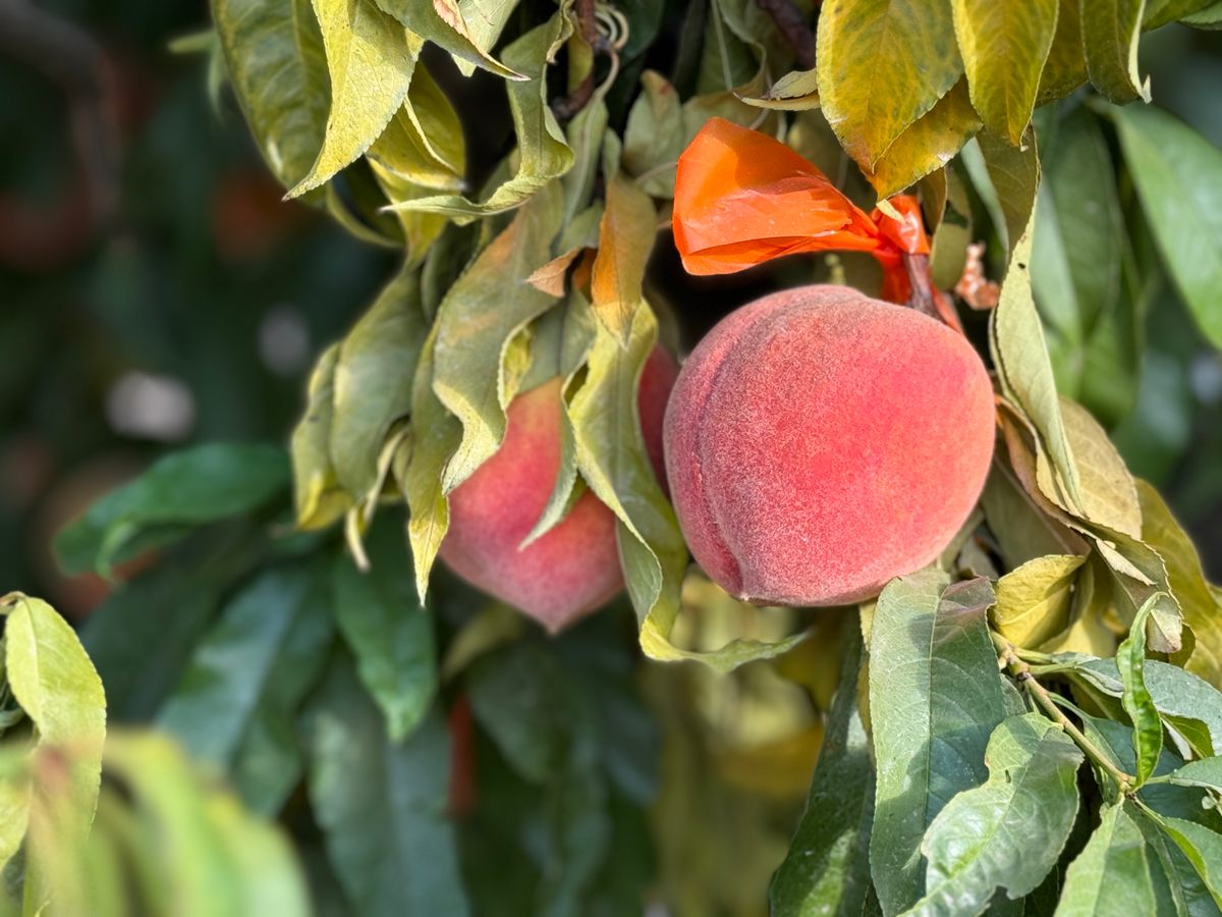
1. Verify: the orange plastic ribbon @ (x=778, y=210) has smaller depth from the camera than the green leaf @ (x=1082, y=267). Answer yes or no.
yes
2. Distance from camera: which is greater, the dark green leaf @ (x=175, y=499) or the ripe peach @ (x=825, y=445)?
the dark green leaf
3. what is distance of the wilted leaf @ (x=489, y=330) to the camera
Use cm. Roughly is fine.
approx. 48 cm
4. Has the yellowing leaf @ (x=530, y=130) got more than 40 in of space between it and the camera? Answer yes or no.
no
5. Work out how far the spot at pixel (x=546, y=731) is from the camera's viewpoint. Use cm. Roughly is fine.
approx. 62 cm
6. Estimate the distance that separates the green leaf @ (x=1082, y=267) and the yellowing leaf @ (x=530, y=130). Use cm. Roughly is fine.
approx. 18 cm
